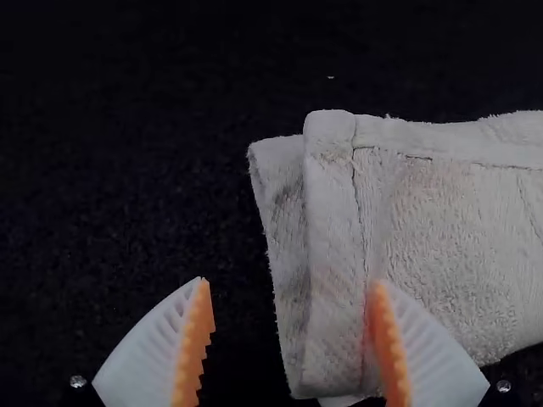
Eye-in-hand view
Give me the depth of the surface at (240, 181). 164 millimeters.
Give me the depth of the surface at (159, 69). 183 millimeters.
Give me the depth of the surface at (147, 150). 167 millimeters.
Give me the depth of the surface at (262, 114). 177 millimeters.
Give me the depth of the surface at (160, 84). 180 millimeters.
